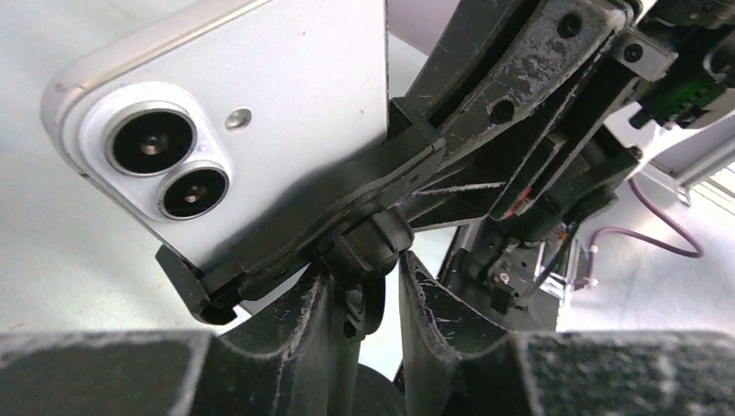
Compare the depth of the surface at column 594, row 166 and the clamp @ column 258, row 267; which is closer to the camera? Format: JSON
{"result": "clamp @ column 258, row 267"}
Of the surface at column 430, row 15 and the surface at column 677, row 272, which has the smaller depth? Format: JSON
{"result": "surface at column 677, row 272"}
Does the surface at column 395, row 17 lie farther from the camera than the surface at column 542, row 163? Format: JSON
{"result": true}
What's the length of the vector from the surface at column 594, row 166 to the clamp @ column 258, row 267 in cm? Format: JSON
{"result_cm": 31.3}
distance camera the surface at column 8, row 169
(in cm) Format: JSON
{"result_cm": 32.3}
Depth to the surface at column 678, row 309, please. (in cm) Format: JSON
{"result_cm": 46.8}
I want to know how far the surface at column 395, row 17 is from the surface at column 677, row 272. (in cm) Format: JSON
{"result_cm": 55.8}
